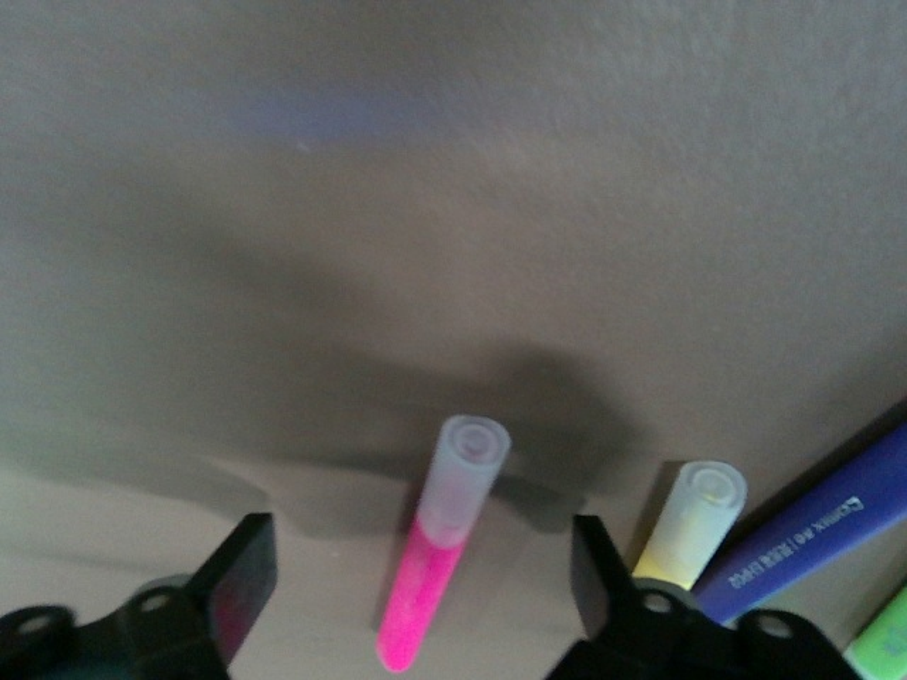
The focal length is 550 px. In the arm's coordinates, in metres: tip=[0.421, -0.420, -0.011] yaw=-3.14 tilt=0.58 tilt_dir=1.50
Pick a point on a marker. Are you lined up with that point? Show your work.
Marker: pixel (427, 597)
Going straight down, the gripper lands at: (423, 553)
Error right in the image: about 0.002 m
Error up in the image: about 0.002 m
Image right, in the arm's axes = (cos(yaw), sin(yaw)) = (cos(-3.14), sin(-3.14)) = (-1.000, -0.002)
Image up, in the arm's axes = (-sin(yaw), cos(yaw)) = (0.002, -1.000)
Move = error right * image right + error up * image up = 0.002 * (-1.000, -0.002) + 0.002 * (0.002, -1.000) = (-0.002, -0.002) m
Goal = tip + move = (0.421, -0.420) + (-0.002, -0.002) = (0.419, -0.422) m
Distance to move = sqrt((-0.002)^2 + (-0.002)^2) = 0.003 m
Lined up (within 0.02 m)? 0.003 < 0.02, so yes
